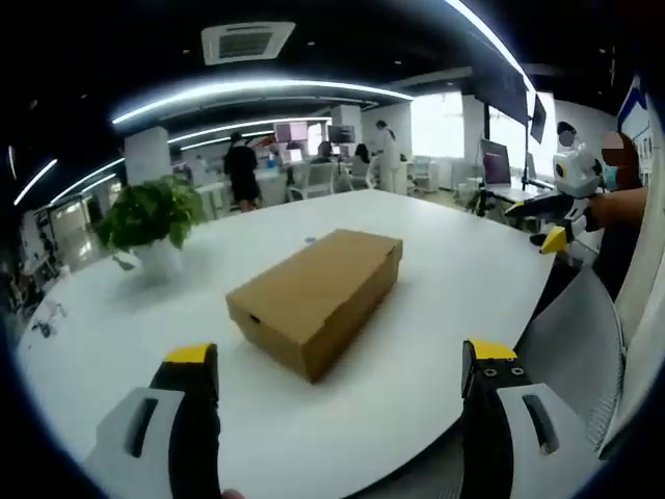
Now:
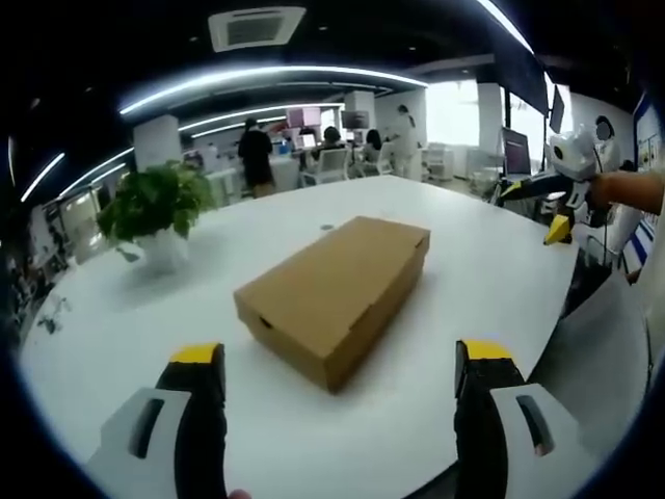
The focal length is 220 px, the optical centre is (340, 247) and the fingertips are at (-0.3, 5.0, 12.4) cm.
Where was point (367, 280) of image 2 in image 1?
[342, 282]
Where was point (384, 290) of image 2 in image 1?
[356, 291]
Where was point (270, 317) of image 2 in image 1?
[258, 314]
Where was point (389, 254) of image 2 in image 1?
[363, 261]
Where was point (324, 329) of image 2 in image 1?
[303, 323]
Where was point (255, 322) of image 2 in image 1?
[245, 320]
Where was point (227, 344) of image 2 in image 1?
[219, 344]
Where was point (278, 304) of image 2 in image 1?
[266, 303]
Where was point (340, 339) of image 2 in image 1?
[316, 330]
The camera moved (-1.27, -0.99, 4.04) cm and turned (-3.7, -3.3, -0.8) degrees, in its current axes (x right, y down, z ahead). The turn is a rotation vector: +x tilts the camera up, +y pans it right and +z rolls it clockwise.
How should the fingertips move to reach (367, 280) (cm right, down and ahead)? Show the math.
In image 1: (342, 282)
Lens distortion: small
With the camera's turn undone = (342, 282) rotated by (3.7, 3.3, 0.8) degrees = (354, 268)
Disparity in x = 354 - 367 = -13 px
Pixels from centre = 354 - 340 = 14 px
Depth = (focal length * move right - pixels from centre * move ahead) / disparity = (220 * (-1.27) - 14 * 4.04) / (-13) = (-279.4 - 56.56) / (-13) = -335.96 / (-13) = 25.8 cm
Right of the camera = (x - centre x) * depth / focal length = (367 - 340) * 25.8 / 220 = 3.2 cm
Down from the camera = (y - centre y) * depth / focal length = (280 - 247) * 25.8 / 220 = 3.9 cm
From the fingertips = (right, down, depth) - fingertips = (3.2, 3.9, 25.8) - (-0.3, 5.0, 12.4) = (3.5, -1.1, 13.4) cm
Between the fingers? no
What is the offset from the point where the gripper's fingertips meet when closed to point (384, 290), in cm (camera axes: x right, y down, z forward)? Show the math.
In image 1: (356, 291)
Lens distortion: small
With the camera's turn undone = (356, 291) rotated by (3.7, 3.3, 0.8) degrees = (368, 277)
Disparity in x = 368 - 384 = -16 px
Pixels from centre = 368 - 340 = 28 px
Depth = (focal length * move right - pixels from centre * move ahead) / disparity = (220 * (-1.27) - 28 * 4.04) / (-16) = (-279.4 - 113.12) / (-16) = -392.52 / (-16) = 24.5 cm
Right of the camera ~ 5.1 cm
Down from the camera ~ 4.9 cm
From the fingertips = (right, down, depth) - fingertips = (5.1, 4.9, 24.5) - (-0.3, 5.0, 12.4) = (5.4, -0.1, 12.1) cm
Between the fingers? no
